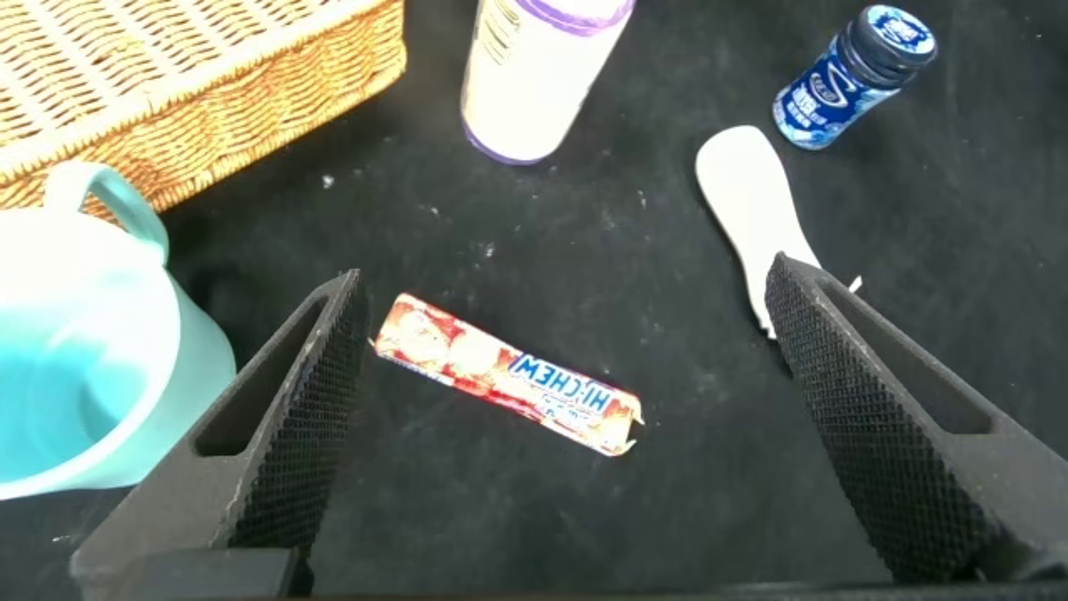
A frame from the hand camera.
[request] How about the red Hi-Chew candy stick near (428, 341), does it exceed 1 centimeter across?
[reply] yes
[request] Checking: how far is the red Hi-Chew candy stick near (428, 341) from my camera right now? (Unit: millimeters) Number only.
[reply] 247
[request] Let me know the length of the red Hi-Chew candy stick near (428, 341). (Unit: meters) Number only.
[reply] 0.123
